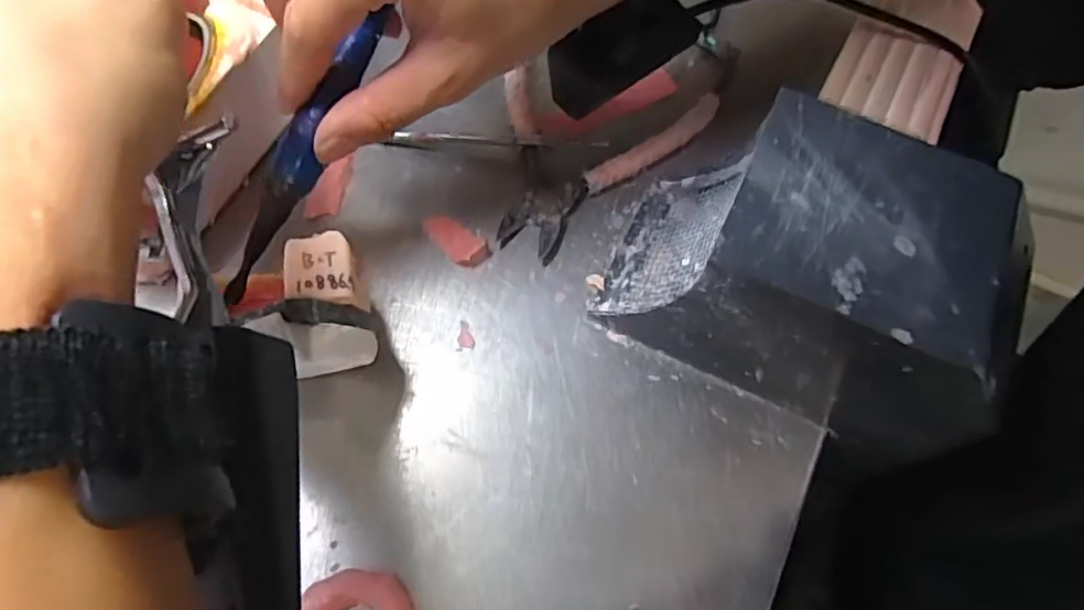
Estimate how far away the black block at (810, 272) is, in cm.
26.2
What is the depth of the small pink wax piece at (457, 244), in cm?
30.7
